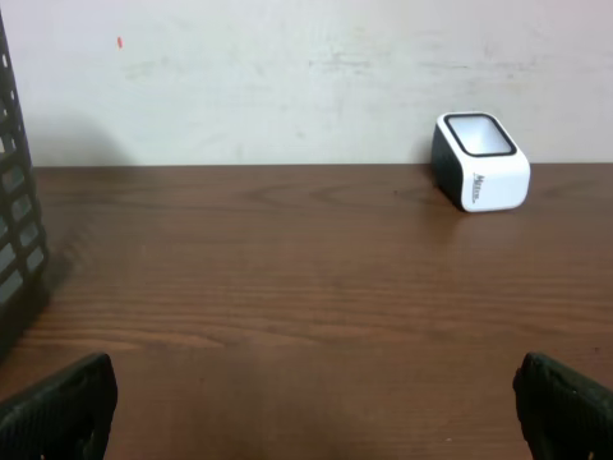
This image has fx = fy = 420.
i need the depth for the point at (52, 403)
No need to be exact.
0.07 metres from the camera.
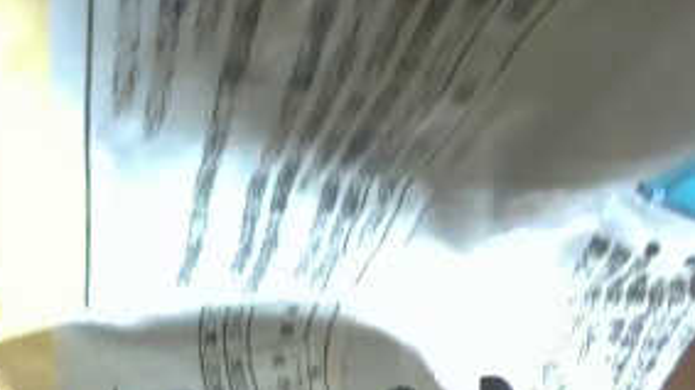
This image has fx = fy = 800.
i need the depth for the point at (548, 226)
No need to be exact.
0.14 metres from the camera.
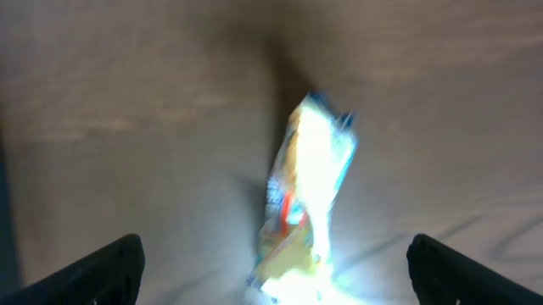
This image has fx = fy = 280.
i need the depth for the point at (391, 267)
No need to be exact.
0.32 metres from the camera.
